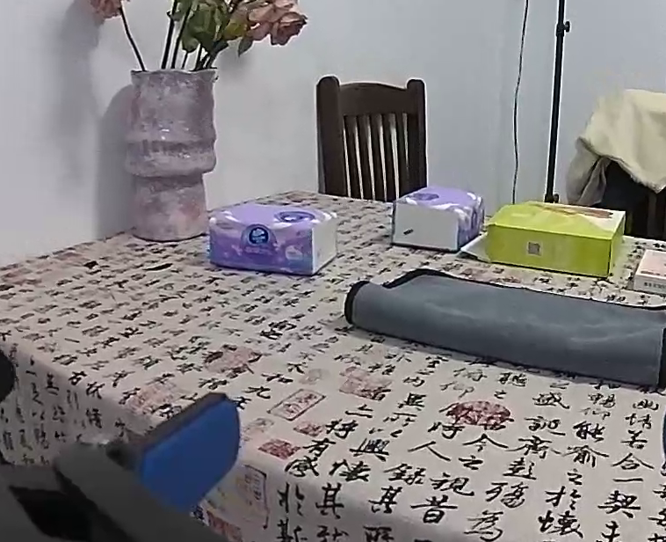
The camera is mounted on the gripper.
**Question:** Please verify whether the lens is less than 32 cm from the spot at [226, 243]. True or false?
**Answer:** false

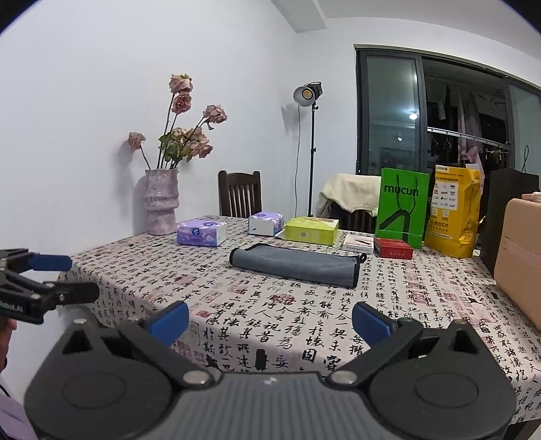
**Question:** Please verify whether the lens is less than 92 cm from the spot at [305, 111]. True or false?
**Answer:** false

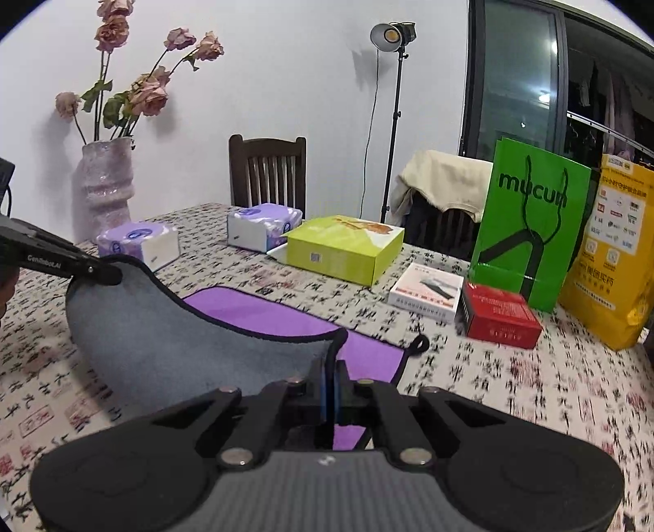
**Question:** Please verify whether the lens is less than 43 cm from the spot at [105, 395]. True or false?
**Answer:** true

